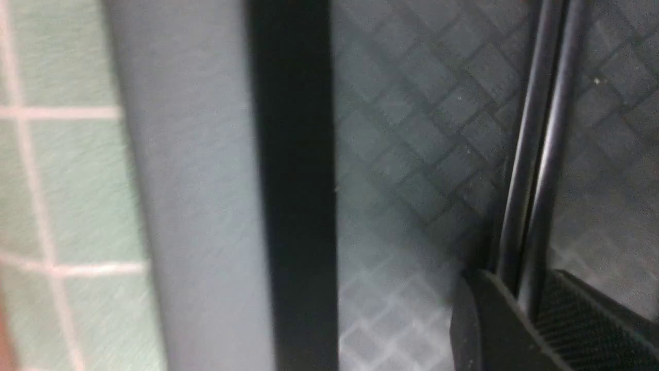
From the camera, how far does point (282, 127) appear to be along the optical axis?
3.96 inches

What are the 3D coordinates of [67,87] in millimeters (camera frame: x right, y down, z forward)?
(-59, -23, 105)

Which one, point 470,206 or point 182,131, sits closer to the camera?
point 182,131

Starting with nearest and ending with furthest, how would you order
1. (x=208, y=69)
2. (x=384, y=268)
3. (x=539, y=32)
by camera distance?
(x=208, y=69) → (x=539, y=32) → (x=384, y=268)

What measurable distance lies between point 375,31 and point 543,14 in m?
0.039

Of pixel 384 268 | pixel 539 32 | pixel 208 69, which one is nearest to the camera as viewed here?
pixel 208 69

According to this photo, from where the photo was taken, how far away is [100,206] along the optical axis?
0.369 ft

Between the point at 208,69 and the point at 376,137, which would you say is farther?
the point at 376,137

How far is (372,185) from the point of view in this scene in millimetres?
123

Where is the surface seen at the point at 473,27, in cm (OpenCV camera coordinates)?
(3.4, -3.9, 11.2)

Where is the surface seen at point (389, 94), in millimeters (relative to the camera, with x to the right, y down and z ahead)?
(15, -24, 117)

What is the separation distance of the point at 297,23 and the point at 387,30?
2.5cm

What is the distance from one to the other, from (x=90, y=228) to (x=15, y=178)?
0.021 metres

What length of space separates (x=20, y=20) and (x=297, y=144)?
0.066 meters

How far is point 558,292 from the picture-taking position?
10.6 centimetres

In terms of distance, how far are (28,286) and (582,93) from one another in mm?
148

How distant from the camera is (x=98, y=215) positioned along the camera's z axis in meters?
0.113

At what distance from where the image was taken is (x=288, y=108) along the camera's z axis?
0.100m

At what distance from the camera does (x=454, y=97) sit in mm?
117

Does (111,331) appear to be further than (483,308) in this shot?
Yes

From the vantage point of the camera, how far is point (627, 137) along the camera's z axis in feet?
0.392

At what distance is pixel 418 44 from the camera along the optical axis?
0.114m
